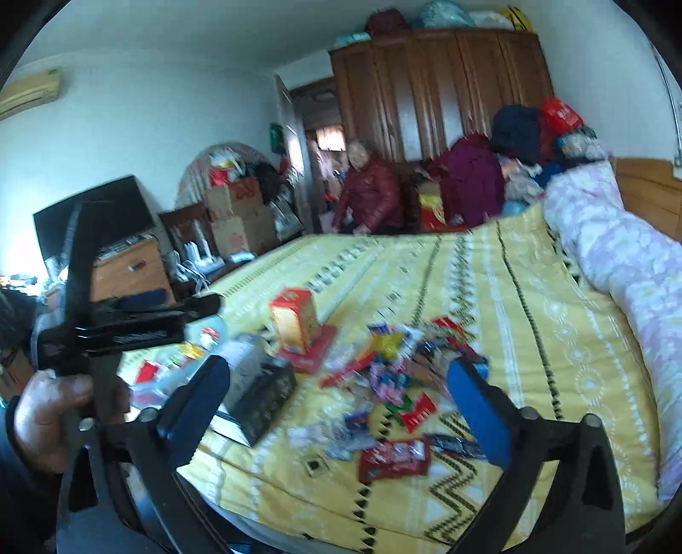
(1) camera to the spot at pixel (476, 78) distance pls
[A] 29 inches
[B] 53 inches
[C] 99 inches
[D] 182 inches
Solution: [B]
(2) Depth of the spot at pixel (455, 92) from the viewer?
[A] 13 inches
[B] 28 inches
[C] 59 inches
Solution: [C]
(3) How far into the scene is the spot at pixel (559, 305), counting from the camera?
[A] 21 inches
[B] 14 inches
Solution: [A]
(4) Who's closer to the camera, the spot at pixel (506, 95) or the spot at pixel (414, 416)?
[A] the spot at pixel (414, 416)
[B] the spot at pixel (506, 95)
Solution: [A]
(5) Along the viewing direction, how far away is the spot at pixel (209, 323)?
[A] 12 inches
[B] 45 inches
[C] 23 inches
Solution: [C]
